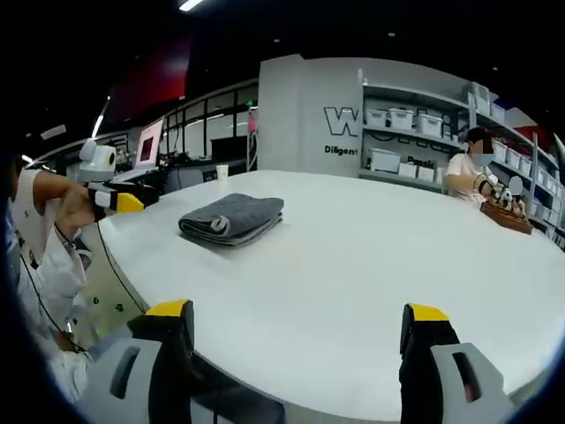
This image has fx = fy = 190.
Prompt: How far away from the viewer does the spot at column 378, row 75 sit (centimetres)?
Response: Maybe 198.6 centimetres.

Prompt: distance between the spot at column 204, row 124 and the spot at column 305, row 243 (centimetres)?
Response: About 497.7 centimetres apart.

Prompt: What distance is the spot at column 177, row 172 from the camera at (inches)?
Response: That's 92.7 inches.

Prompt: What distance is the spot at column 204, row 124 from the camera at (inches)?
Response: 157.3 inches from the camera.

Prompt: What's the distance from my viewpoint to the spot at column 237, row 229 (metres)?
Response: 0.309 metres.

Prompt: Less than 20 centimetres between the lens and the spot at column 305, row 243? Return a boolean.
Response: False

